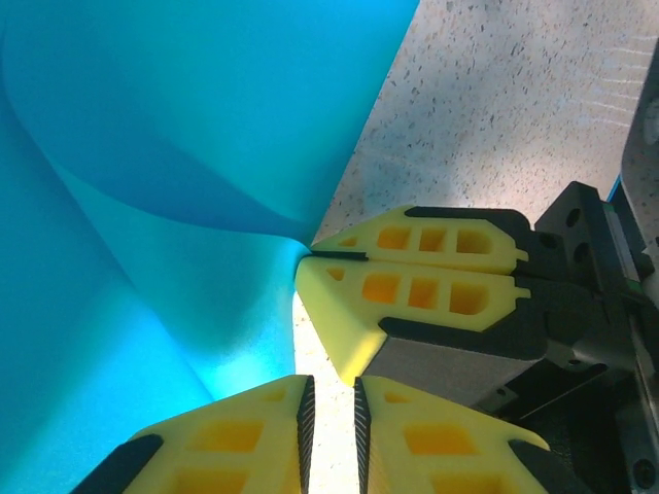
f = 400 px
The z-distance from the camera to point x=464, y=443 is 6.5cm.
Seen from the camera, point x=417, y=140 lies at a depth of 16.4cm.
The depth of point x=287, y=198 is 12.6cm.
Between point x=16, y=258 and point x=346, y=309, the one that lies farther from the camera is point x=346, y=309.
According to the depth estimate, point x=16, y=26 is 6.8cm from the camera.
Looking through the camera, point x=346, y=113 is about 13.0cm away.
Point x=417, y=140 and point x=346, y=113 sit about 4.6cm from each other.
